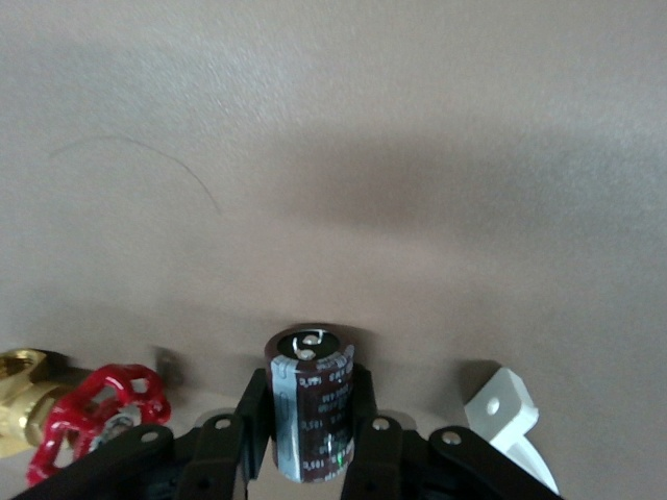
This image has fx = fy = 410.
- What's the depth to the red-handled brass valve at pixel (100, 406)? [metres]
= 0.135
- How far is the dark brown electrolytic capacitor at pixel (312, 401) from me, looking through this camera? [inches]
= 5.1
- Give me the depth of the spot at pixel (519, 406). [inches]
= 5.1
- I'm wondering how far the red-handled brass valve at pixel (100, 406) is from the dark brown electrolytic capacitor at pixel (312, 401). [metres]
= 0.072
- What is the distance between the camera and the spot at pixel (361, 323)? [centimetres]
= 15.1
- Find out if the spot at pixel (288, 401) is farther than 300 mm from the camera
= Nope.
